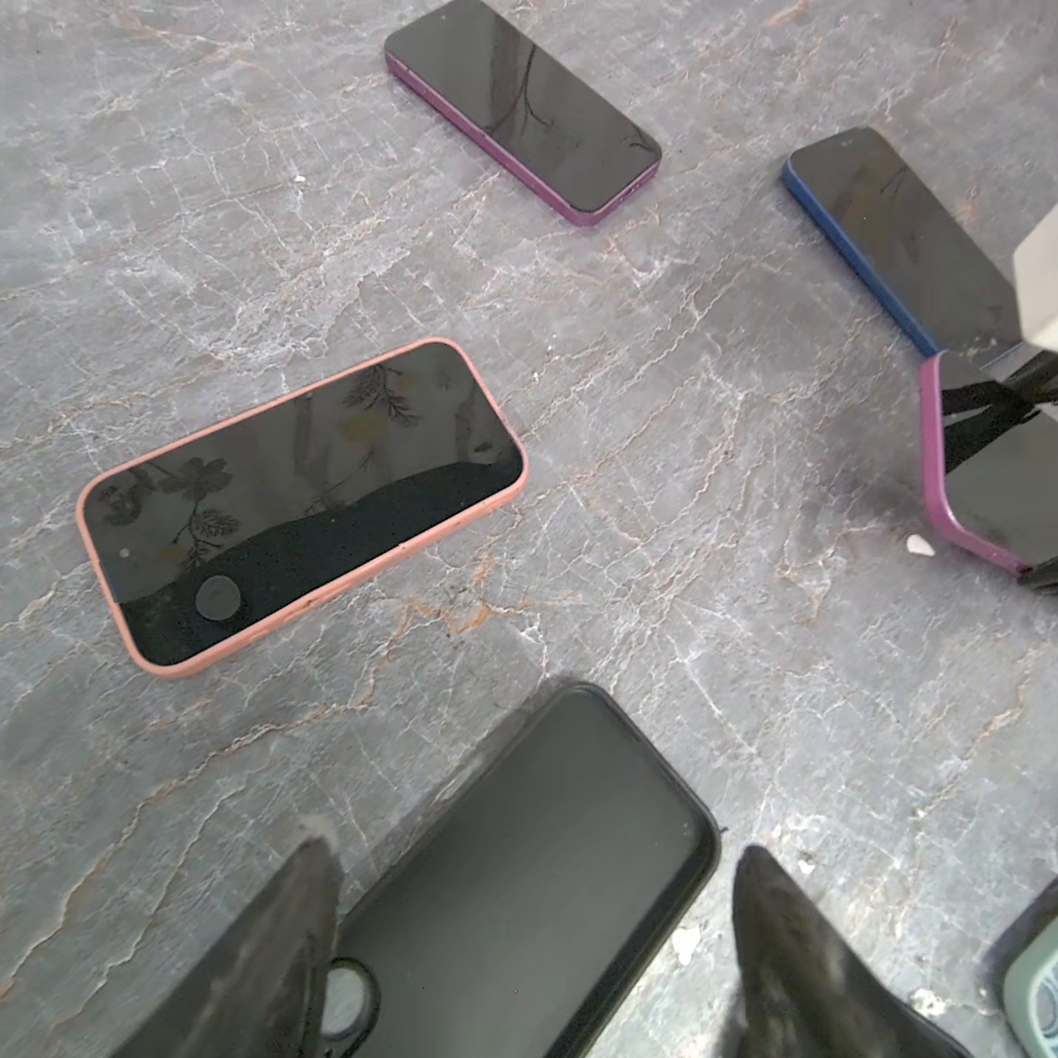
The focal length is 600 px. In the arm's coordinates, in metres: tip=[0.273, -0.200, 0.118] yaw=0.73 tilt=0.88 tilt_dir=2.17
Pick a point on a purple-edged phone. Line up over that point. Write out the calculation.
Purple-edged phone: pixel (508, 95)
Spot straight below the gripper: (482, 839)
Offset right in the image ~ 0.005 m
Offset up in the image ~ 0.327 m
Image right, in the arm's axes = (cos(yaw), sin(yaw)) = (cos(0.73), sin(0.73)) = (0.745, 0.667)
Image up, in the arm's axes = (-sin(yaw), cos(yaw)) = (-0.667, 0.745)
Move = offset right * image right + offset up * image up = 0.005 * (0.745, 0.667) + 0.327 * (-0.667, 0.745) = (-0.214, 0.247) m
Target = tip + move = (0.273, -0.200) + (-0.214, 0.247) = (0.059, 0.047) m
Length of the move = sqrt((-0.214)**2 + 0.247**2) = 0.327 m
Lined up before moving (within 0.02 m)? 0.327 >= 0.02, so no
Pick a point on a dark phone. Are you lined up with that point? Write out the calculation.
Dark phone: pixel (513, 923)
Spot straight below the gripper: (482, 839)
Offset right in the image ~ 0.010 m
Offset up in the image ~ -0.023 m
Image right, in the arm's axes = (cos(yaw), sin(yaw)) = (cos(0.73), sin(0.73)) = (0.745, 0.667)
Image up, in the arm's axes = (-sin(yaw), cos(yaw)) = (-0.667, 0.745)
Move = offset right * image right + offset up * image up = 0.010 * (0.745, 0.667) + (-0.023) * (-0.667, 0.745) = (0.023, -0.010) m
Target = tip + move = (0.273, -0.200) + (0.023, -0.010) = (0.296, -0.210) m
Length of the move = sqrt(0.023**2 + (-0.010)**2) = 0.025 m
Lined up (within 0.02 m)? 0.025 >= 0.02, so no
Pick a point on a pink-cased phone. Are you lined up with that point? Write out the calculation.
Pink-cased phone: pixel (490, 503)
Spot straight below the gripper: (482, 839)
Offset right in the image ~ 0.000 m
Offset up in the image ~ 0.108 m
Image right, in the arm's axes = (cos(yaw), sin(yaw)) = (cos(0.73), sin(0.73)) = (0.745, 0.667)
Image up, in the arm's axes = (-sin(yaw), cos(yaw)) = (-0.667, 0.745)
Move = offset right * image right + offset up * image up = 0.000 * (0.745, 0.667) + 0.108 * (-0.667, 0.745) = (-0.072, 0.080) m
Target = tip + move = (0.273, -0.200) + (-0.072, 0.080) = (0.201, -0.120) m
Length of the move = sqrt((-0.072)**2 + 0.080**2) = 0.108 m
Lined up (within 0.02 m)? 0.108 >= 0.02, so no
